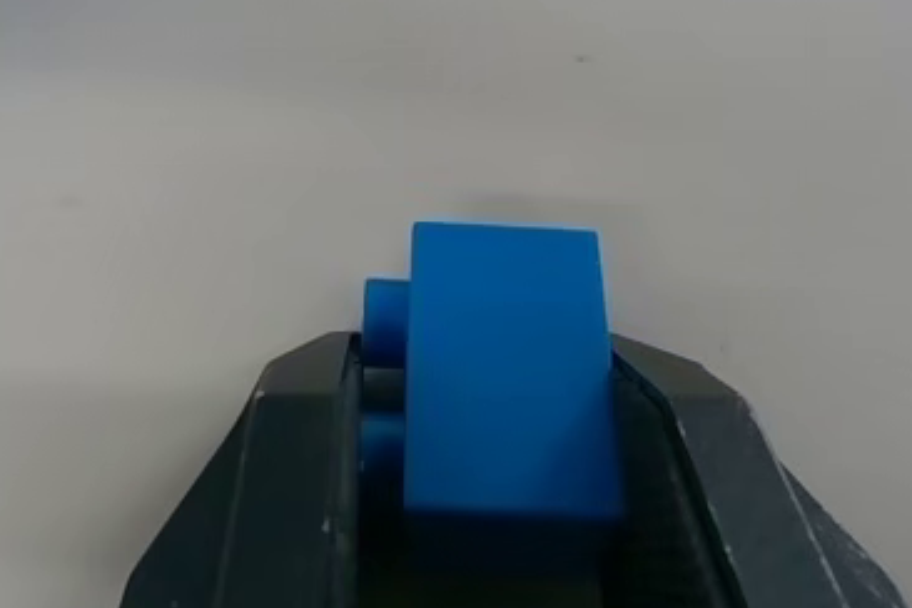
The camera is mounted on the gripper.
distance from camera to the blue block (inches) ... 3
